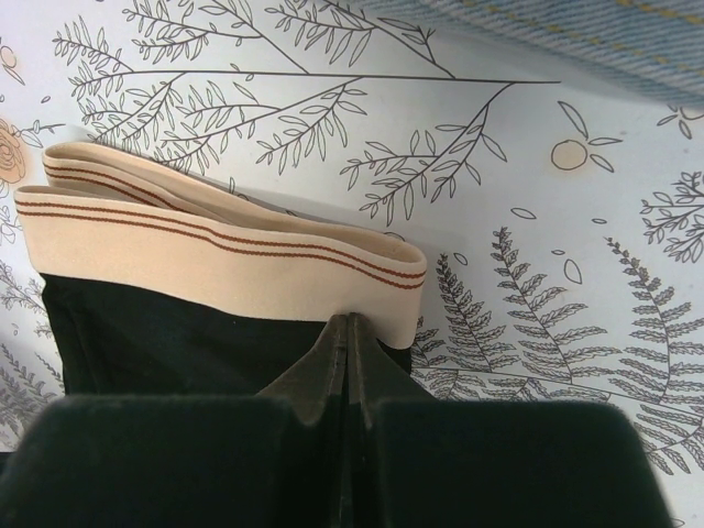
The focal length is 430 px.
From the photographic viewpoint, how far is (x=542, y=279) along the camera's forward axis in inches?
5.03

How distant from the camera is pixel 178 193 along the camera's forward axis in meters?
0.157

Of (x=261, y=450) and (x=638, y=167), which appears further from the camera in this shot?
(x=638, y=167)

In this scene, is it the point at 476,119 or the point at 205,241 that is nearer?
the point at 476,119

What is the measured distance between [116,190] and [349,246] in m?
0.094

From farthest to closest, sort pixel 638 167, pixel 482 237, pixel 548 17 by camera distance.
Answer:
pixel 482 237 → pixel 638 167 → pixel 548 17

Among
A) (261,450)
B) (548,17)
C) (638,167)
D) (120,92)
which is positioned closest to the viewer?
(261,450)

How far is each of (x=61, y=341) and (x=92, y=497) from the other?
0.712 ft

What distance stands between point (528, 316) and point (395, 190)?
0.057 metres

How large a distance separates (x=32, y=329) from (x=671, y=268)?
0.290 meters

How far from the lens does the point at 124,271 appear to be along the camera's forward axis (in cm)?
16.3

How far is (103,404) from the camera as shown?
0.113 feet

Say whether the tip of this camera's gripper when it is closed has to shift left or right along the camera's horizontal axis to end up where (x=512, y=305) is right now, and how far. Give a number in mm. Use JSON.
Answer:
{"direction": "right", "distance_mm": 51}

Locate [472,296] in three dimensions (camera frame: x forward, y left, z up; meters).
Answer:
(0.138, -0.038, -0.009)

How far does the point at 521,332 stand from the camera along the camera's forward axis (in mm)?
137

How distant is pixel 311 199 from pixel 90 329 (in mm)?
131

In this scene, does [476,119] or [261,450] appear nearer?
[261,450]

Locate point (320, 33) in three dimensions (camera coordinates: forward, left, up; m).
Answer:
(0.122, 0.009, 0.067)

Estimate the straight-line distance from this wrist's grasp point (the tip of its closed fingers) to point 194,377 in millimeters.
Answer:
84

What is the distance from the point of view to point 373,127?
127 millimetres

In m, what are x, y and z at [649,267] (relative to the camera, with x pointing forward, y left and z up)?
(0.117, -0.081, 0.000)

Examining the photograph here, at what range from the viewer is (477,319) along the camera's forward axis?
0.140 meters

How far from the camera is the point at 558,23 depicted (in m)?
0.072

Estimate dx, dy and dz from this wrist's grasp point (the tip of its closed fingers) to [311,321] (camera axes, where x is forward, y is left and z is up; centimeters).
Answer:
(1.0, 1.3, 0.0)

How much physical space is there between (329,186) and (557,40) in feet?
0.262

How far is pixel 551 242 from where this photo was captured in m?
0.123

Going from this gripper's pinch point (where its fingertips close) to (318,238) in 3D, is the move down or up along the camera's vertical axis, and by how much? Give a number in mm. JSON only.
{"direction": "up", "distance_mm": 29}
